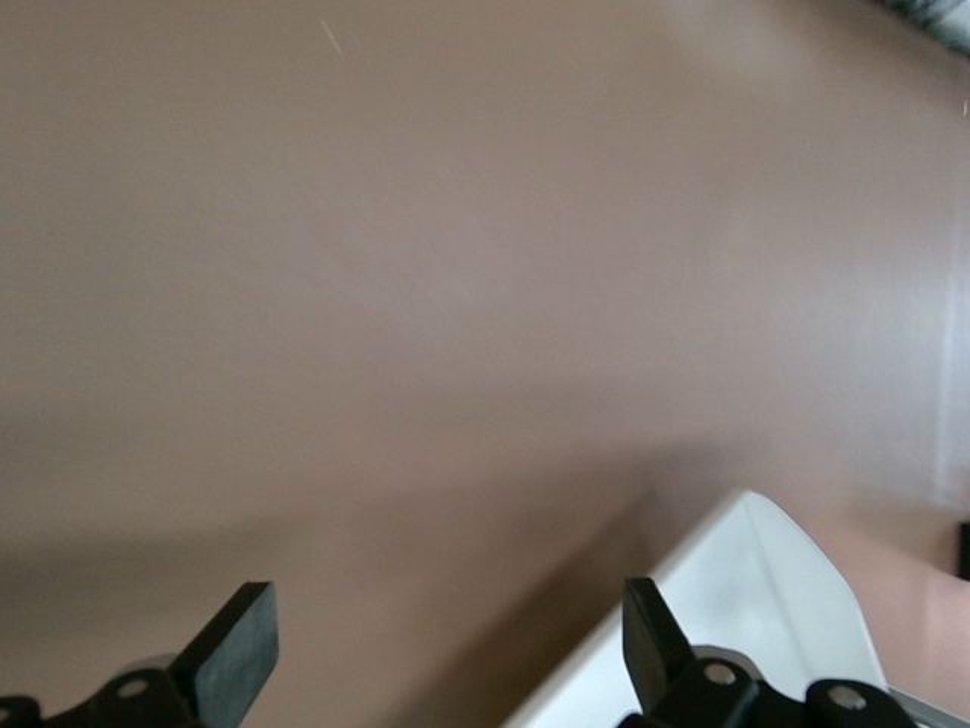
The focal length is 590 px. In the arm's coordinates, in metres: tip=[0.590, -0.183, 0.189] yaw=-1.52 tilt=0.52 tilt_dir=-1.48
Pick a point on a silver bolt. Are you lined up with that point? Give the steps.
Silver bolt: at (843, 696)
Going straight down, the gripper lands at: (304, 463)
Offset right in the image: about 0.027 m
Offset up in the image: about 0.013 m, after correcting for the viewing angle (in raw pixels, the point is below the landing spot)
Image right, in the arm's axes = (cos(yaw), sin(yaw)) = (cos(-1.52), sin(-1.52)) = (0.051, -0.999)
Image up, in the arm's axes = (-sin(yaw), cos(yaw)) = (0.999, 0.051)
Move = offset right * image right + offset up * image up = 0.027 * (0.051, -0.999) + 0.013 * (0.999, 0.051) = (0.014, -0.026) m
Target = tip + move = (0.590, -0.183) + (0.014, -0.026) = (0.604, -0.209) m
Distance to move = sqrt(0.014^2 + (-0.026)^2) = 0.030 m
Lined up (within 0.02 m)? 0.030 >= 0.02, so no
